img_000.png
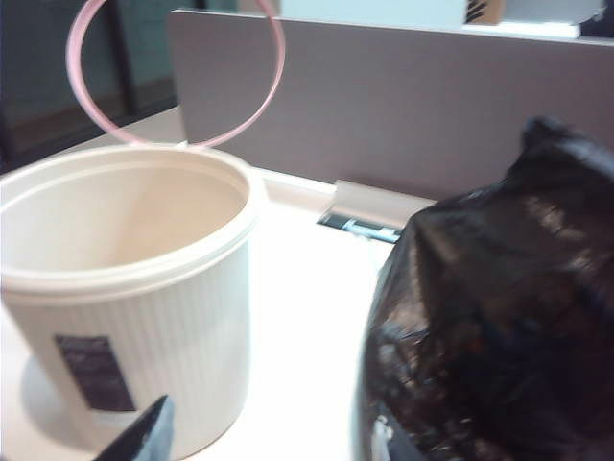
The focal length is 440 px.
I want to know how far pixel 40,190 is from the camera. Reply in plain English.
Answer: I'd say 41.5 cm.
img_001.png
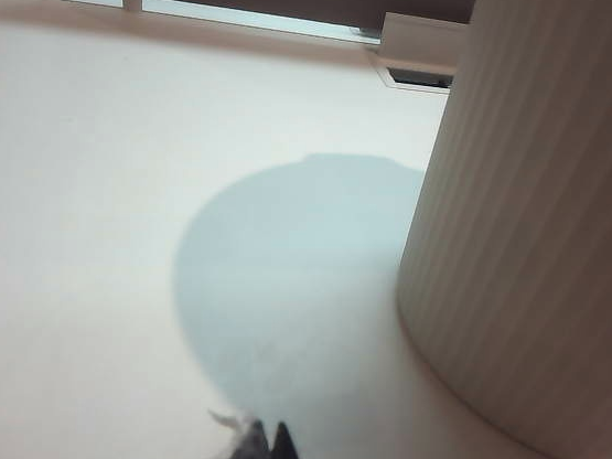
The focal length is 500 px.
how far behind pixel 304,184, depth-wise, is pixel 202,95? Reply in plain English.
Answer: That's about 9.6 cm.
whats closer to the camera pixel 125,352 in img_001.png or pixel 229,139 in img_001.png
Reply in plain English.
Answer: Going with pixel 125,352 in img_001.png.
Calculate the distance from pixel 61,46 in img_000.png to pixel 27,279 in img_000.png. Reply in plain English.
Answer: I get 339.8 cm.
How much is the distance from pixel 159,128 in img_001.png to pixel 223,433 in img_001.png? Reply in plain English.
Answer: Close to 27.7 cm.
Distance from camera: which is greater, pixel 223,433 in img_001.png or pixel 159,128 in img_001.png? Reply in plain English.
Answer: Pixel 159,128 in img_001.png is farther.
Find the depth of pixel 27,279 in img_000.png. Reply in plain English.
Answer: The camera is 28.1 cm from pixel 27,279 in img_000.png.
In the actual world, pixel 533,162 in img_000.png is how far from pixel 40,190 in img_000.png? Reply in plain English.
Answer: 44.1 cm or so.
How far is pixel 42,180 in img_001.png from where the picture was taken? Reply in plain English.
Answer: That's 33.9 cm.
